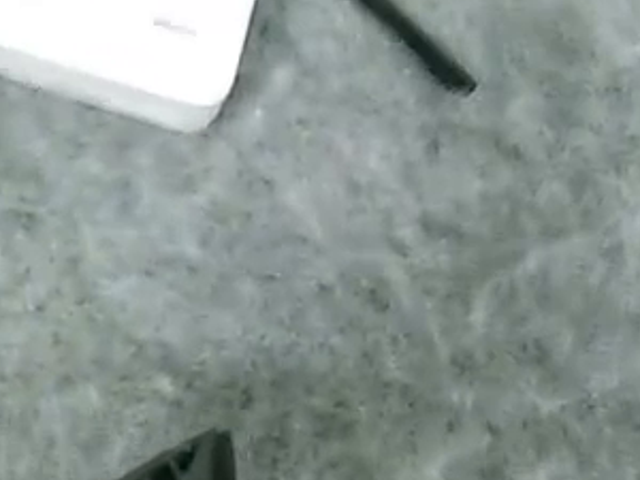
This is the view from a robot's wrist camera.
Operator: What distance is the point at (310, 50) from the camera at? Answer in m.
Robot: It's about 0.162 m away.
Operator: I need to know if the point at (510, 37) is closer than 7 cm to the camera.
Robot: No.
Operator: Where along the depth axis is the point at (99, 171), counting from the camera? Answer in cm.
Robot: 14.9 cm from the camera.
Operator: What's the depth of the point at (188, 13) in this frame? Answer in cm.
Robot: Its depth is about 13.9 cm.
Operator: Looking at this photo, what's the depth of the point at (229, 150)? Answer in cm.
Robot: The camera is 15.6 cm from the point at (229, 150).
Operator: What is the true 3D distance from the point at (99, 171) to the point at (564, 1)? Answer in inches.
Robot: About 3.5 in apart.
